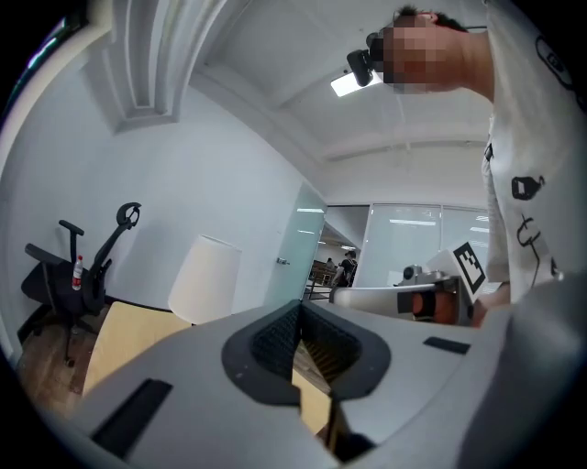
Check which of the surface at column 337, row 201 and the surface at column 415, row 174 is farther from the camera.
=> The surface at column 337, row 201 sits farther back.
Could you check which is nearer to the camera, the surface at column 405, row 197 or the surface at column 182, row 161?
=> That's the surface at column 182, row 161.
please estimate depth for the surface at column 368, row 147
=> Somewhere near 205 cm.
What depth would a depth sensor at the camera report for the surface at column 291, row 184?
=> About 205 cm.
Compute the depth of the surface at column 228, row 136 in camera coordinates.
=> It's about 132 cm away.
